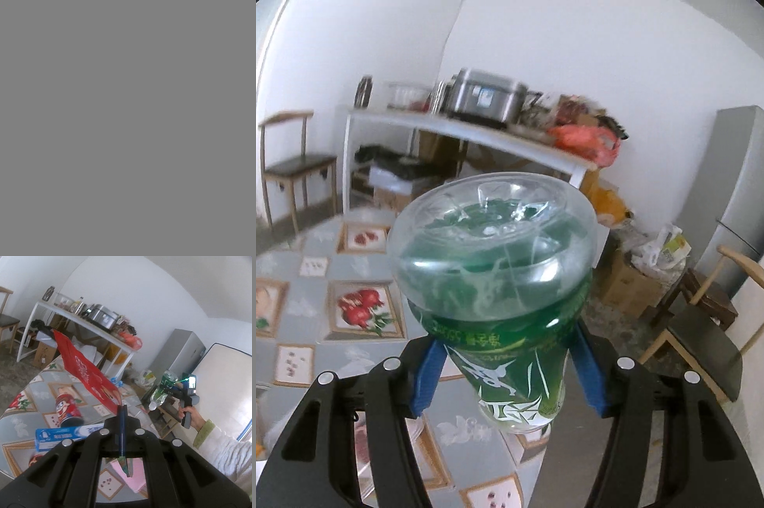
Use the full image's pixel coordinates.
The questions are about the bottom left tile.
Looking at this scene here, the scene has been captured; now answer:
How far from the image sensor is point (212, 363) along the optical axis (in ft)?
5.644

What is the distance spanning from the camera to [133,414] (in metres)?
0.586

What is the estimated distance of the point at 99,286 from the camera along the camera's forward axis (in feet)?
5.685

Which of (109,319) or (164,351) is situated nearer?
(109,319)

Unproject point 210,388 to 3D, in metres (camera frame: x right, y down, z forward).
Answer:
(1.348, 0.111, 1.558)

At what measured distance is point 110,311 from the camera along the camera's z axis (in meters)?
0.967

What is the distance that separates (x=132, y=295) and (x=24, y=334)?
2.042m

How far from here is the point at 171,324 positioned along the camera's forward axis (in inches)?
90.56

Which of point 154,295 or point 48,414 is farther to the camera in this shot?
point 154,295

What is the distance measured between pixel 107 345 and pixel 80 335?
49.0cm

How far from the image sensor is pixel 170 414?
1212mm

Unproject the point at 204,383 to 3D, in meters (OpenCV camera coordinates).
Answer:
(1.330, 0.028, 1.688)

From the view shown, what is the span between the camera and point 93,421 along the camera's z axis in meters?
0.377

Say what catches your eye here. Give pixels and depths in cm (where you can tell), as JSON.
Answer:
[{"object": "red wrapper", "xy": [91, 376], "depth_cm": 14.6}, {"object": "pink sheet", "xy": [135, 475]}, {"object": "worktop", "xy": [25, 411], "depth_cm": 21.7}, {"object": "grey fridge", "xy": [178, 359], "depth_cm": 199.7}, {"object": "blue box", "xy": [63, 436]}]

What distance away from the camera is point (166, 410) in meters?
1.237

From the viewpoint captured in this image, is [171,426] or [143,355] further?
[143,355]

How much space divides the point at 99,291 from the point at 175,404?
8.453 feet

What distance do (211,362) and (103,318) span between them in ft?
6.395
